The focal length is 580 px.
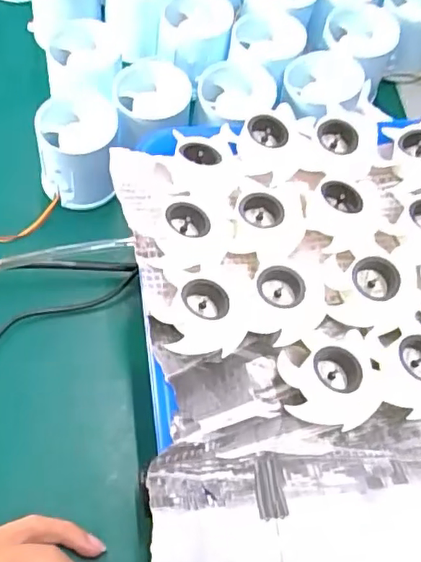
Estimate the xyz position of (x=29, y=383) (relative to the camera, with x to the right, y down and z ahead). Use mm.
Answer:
(-107, 61, 328)

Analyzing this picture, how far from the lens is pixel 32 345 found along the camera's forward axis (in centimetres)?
33.9

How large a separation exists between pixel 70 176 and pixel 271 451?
226mm

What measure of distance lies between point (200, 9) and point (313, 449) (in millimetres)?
343

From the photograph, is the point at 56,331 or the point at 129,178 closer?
the point at 129,178

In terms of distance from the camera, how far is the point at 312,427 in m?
0.25

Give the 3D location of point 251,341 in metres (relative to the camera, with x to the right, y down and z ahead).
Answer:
(0.018, 0.028, 0.263)

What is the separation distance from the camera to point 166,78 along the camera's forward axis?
40.4 cm

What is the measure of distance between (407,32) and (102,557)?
418 millimetres

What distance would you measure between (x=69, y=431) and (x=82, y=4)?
318 mm

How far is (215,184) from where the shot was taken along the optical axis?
0.961 feet

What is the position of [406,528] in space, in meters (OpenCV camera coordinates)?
(0.077, 0.098, 0.226)

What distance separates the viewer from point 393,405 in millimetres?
249

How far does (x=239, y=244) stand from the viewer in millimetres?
285

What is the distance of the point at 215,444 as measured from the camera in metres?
0.23

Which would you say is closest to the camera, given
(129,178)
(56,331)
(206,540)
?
(206,540)

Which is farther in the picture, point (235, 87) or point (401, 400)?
point (235, 87)

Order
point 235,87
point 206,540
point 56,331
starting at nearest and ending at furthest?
point 206,540
point 56,331
point 235,87

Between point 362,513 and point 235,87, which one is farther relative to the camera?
point 235,87

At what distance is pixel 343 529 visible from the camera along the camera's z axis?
223 mm

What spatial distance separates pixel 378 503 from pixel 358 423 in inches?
1.35

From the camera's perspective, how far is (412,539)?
224 mm
